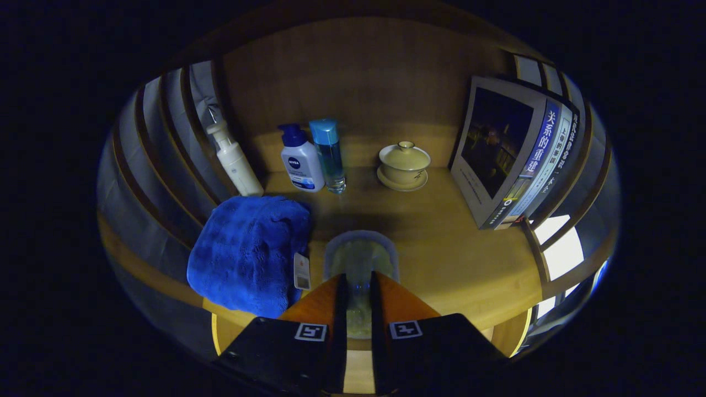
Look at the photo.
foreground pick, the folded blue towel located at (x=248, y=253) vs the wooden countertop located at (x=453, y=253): folded blue towel
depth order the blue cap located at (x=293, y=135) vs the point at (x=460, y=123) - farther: point at (x=460, y=123)
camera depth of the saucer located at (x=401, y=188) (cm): 29
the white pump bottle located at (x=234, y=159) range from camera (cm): 24
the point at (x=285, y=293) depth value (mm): 150
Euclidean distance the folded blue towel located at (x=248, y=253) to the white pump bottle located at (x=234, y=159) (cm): 18
